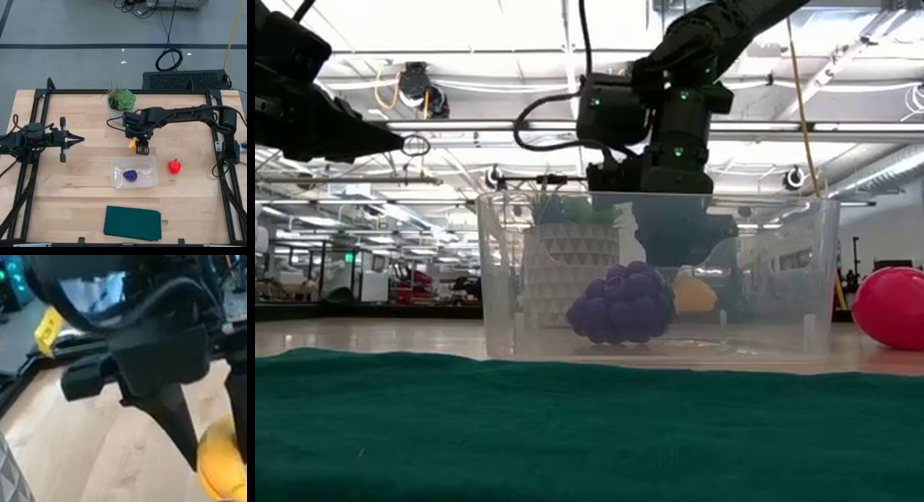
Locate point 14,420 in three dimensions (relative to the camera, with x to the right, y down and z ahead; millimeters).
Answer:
(-128, 52, 638)

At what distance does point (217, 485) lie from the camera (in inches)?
13.17

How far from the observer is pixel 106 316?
27.4 cm

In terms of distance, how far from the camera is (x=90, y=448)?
20.51 inches

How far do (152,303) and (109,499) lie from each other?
20.5 cm

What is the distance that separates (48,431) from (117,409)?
80mm

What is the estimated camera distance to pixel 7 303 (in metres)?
5.072

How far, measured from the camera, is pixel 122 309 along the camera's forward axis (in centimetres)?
28.5

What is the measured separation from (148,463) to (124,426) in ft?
0.284

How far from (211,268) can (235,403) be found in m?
0.087

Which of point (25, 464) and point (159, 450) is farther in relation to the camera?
point (25, 464)

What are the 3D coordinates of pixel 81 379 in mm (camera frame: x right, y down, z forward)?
(-27, 1, 355)

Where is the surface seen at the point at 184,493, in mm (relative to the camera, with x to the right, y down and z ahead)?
(49, 93, 407)

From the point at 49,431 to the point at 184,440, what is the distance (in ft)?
0.829

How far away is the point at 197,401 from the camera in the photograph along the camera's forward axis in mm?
551

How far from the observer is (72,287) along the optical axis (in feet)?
0.836

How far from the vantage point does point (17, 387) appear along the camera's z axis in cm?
71.8

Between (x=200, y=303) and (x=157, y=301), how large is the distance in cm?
2.3

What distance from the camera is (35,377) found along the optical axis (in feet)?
2.498
